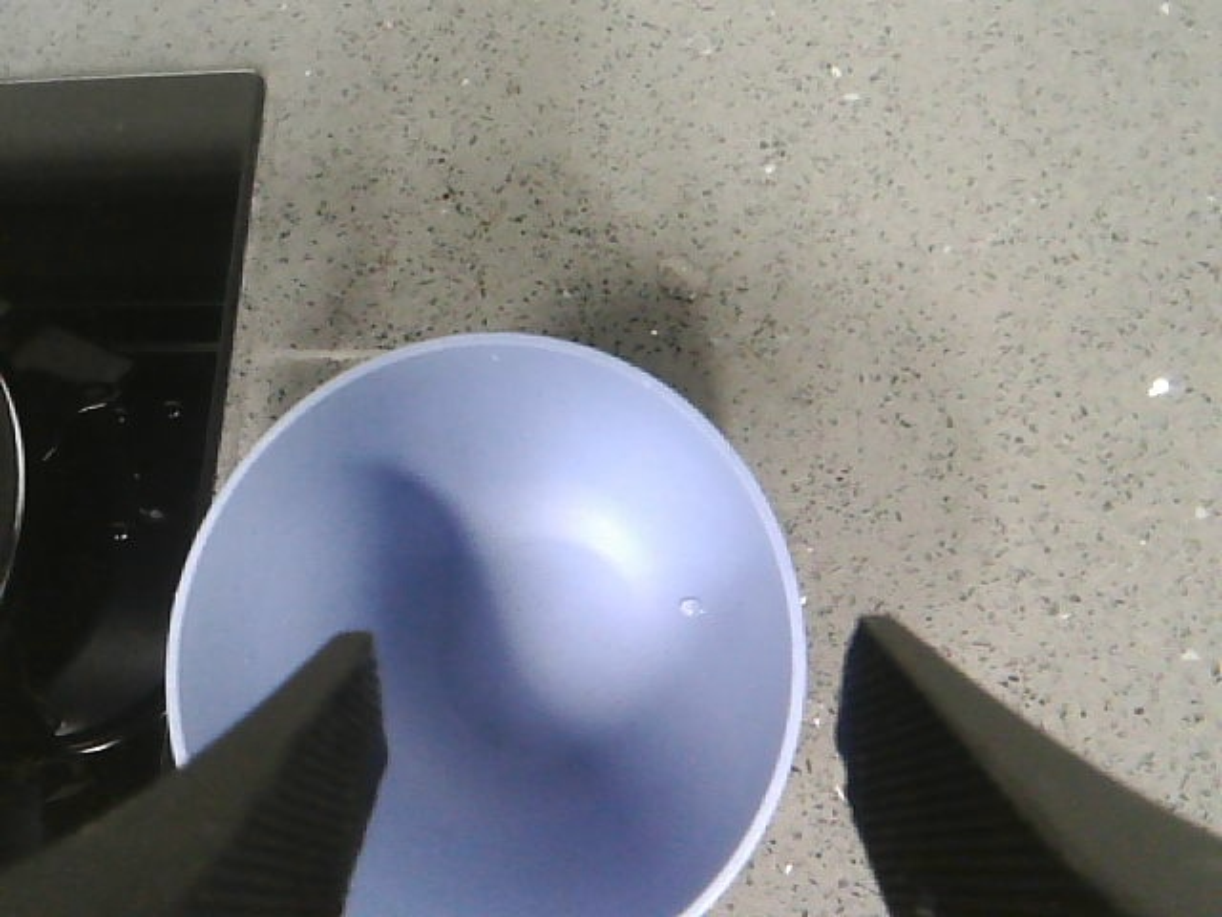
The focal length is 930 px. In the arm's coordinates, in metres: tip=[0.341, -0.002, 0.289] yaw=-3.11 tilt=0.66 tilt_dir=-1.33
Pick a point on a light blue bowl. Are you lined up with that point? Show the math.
Light blue bowl: at (558, 554)
Going straight down, the gripper lands at: (702, 701)
Gap right in the image ≈ -0.043 m
Gap up in the image ≈ 0.043 m
Image right, in the arm's axes = (cos(yaw), sin(yaw)) = (cos(-3.11), sin(-3.11)) = (-1.000, -0.032)
Image up, in the arm's axes = (-sin(yaw), cos(yaw)) = (0.032, -1.000)
Move = gap right × image right + gap up × image up = -0.043 × (-1.000, -0.032) + 0.043 × (0.032, -1.000) = (0.044, -0.042) m
Target = tip + move = (0.341, -0.002) + (0.044, -0.042) = (0.385, -0.044) m
Distance to move = √(0.044² + (-0.042)²) = 0.061 m
Lined up (within 0.02 m)? 0.061 ≥ 0.02, so no
